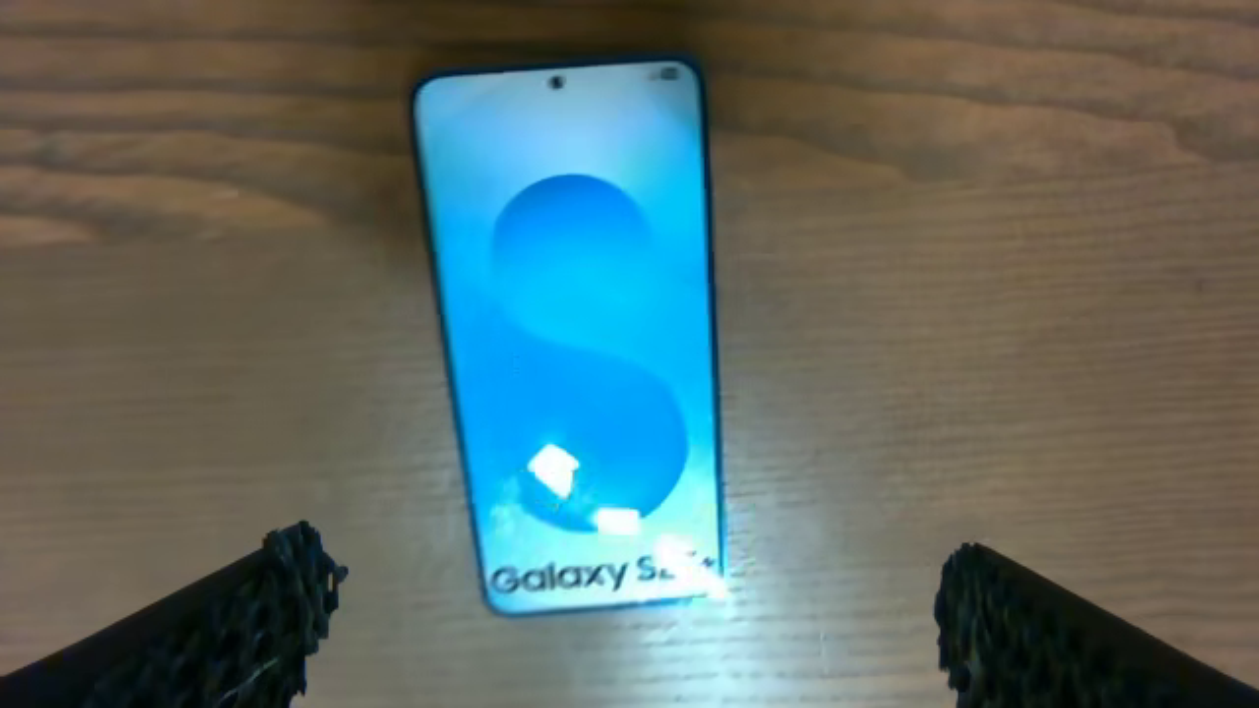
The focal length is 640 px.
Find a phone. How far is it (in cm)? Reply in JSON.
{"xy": [561, 148], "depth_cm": 16.3}
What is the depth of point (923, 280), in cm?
18.7
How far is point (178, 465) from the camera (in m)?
0.185
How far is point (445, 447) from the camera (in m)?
0.190
